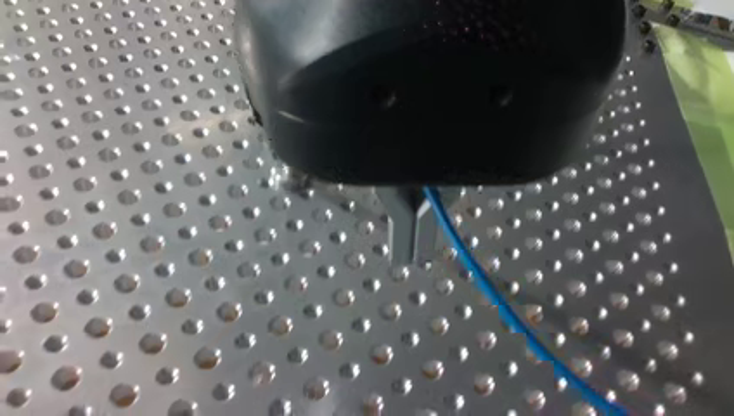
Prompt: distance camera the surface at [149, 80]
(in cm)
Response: 27.8

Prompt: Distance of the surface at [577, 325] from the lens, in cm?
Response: 22.7

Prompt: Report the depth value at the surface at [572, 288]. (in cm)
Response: 23.9

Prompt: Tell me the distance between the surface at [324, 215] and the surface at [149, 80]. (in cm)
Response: 12.4

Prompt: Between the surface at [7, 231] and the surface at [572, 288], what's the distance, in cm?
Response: 23.7

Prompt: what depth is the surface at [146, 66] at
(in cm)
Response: 28.5

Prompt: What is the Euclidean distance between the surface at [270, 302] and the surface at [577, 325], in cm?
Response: 13.0

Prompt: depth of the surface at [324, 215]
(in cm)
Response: 24.2

